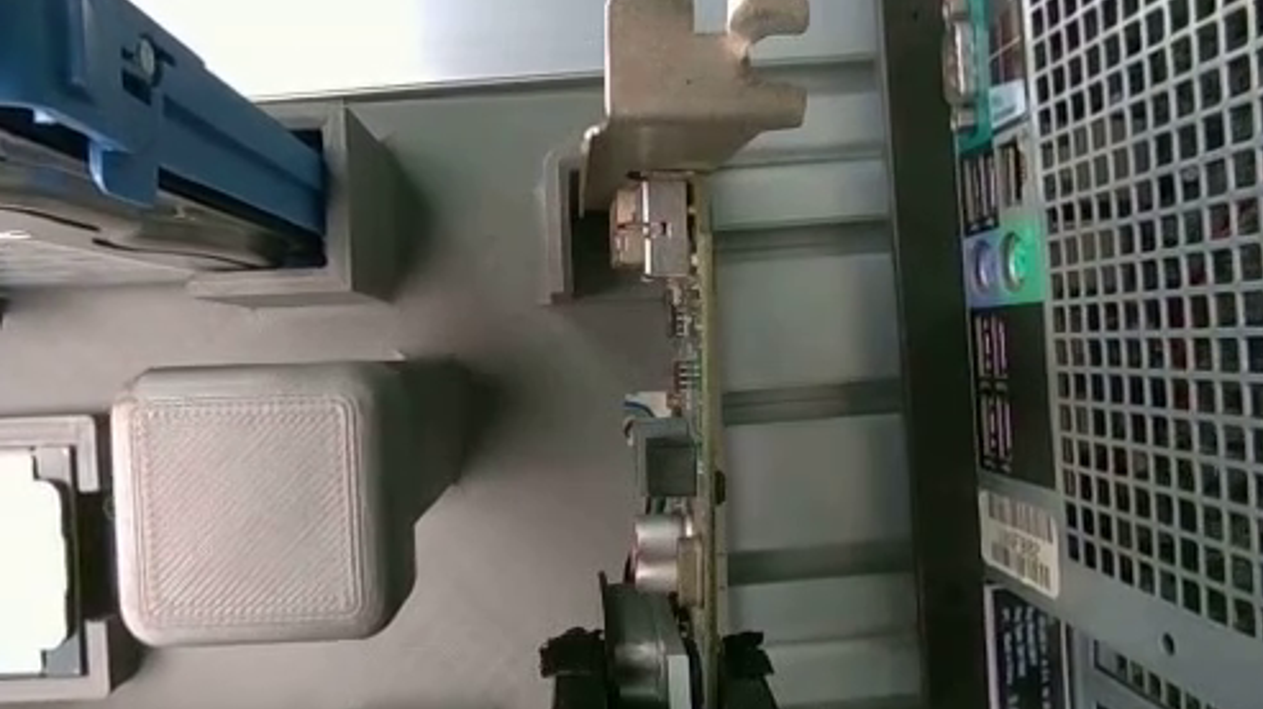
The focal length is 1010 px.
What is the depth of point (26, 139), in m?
0.102
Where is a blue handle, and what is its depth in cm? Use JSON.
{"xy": [44, 75], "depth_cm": 9.4}
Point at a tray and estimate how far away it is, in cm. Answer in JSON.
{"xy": [464, 587], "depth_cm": 24.5}
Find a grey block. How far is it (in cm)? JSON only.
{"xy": [260, 492], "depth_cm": 10.2}
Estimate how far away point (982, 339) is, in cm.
22.5
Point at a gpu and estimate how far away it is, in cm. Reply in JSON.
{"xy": [687, 510], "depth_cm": 15.5}
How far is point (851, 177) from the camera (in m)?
0.248
